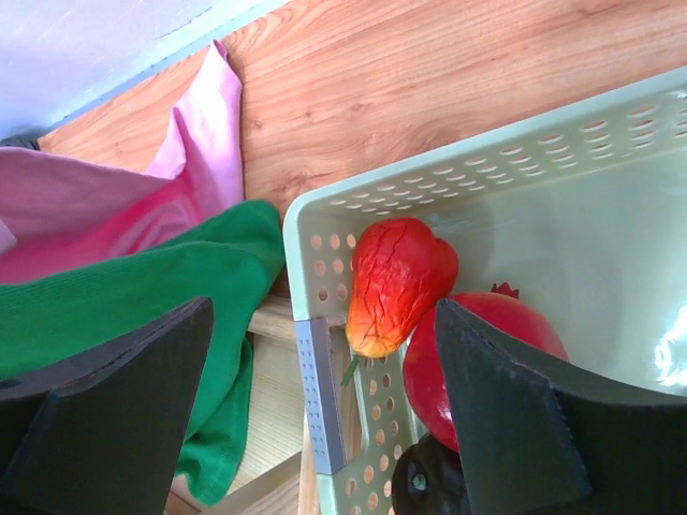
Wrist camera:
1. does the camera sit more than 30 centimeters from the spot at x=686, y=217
no
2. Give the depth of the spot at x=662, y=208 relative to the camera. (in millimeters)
195 millimeters
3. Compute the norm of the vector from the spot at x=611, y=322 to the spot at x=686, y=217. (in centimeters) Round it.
6 centimeters
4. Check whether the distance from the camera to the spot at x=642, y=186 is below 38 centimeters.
yes
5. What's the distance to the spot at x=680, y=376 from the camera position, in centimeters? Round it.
19 centimeters
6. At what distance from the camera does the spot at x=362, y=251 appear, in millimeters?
229 millimeters
